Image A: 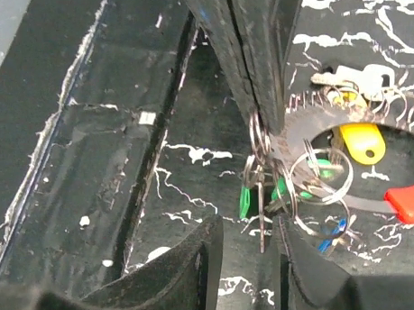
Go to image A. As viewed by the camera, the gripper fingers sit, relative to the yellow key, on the left.
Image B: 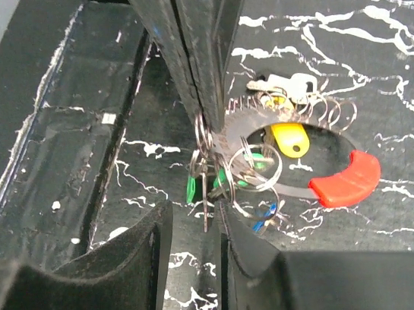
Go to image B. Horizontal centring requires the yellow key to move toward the left.
